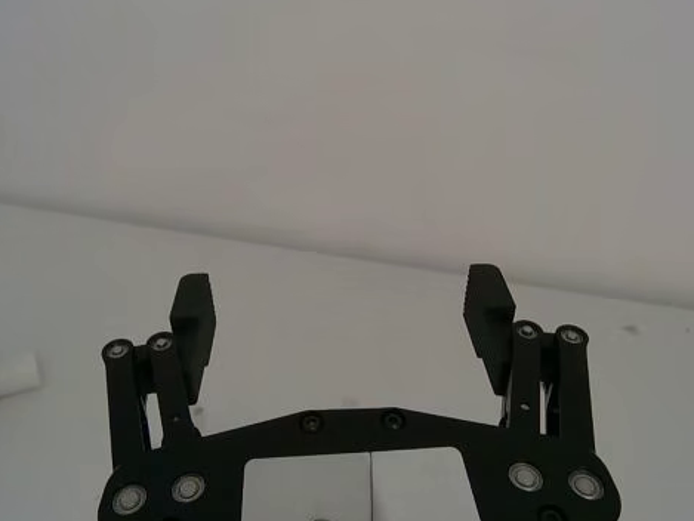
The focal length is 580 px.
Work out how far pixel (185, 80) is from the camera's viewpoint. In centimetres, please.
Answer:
38.6 cm from the camera.
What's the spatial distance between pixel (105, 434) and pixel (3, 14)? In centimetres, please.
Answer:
About 30.1 cm, straight-line.
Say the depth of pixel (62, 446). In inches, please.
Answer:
10.7 in, roughly.
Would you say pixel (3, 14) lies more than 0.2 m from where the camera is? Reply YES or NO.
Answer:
YES.
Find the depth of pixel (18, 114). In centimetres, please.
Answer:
About 42.2 cm.
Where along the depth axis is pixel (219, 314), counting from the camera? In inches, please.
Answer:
I'd say 13.8 in.
